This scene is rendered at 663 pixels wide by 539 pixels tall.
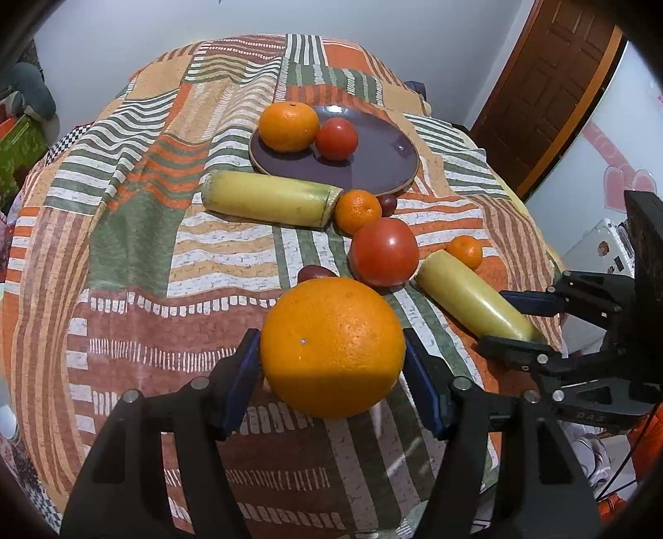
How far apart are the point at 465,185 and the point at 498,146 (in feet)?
6.332

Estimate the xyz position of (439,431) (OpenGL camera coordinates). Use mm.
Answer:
(32, -50, -61)

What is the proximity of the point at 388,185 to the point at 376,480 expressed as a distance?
24.1cm

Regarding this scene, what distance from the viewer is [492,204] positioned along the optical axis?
26.6 centimetres

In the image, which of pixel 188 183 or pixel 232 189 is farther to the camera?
pixel 188 183

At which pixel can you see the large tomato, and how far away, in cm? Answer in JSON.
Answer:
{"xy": [383, 252], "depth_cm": 15.8}

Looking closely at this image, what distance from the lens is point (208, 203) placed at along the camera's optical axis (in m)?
0.192

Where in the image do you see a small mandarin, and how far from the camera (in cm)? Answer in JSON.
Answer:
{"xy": [357, 212], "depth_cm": 18.9}

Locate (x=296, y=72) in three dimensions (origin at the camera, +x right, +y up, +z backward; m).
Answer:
(-0.071, 0.383, -0.391)

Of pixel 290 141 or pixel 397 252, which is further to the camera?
pixel 290 141

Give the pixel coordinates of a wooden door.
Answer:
(551, 95)

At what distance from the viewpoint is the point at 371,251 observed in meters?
0.161

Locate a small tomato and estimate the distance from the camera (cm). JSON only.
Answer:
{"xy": [336, 137], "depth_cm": 23.7}

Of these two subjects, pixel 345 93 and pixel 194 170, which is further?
pixel 345 93

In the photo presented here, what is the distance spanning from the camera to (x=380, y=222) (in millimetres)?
168

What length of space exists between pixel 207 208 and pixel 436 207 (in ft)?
0.727

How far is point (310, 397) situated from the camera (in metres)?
0.088

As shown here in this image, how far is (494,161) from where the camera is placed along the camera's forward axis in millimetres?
1666

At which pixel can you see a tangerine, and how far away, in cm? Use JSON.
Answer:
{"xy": [288, 126], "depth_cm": 22.7}

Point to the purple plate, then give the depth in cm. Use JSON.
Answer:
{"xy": [372, 166], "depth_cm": 26.9}

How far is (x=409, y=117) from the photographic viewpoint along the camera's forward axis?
371 mm

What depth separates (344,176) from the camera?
254 mm

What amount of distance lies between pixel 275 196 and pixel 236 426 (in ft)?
0.517
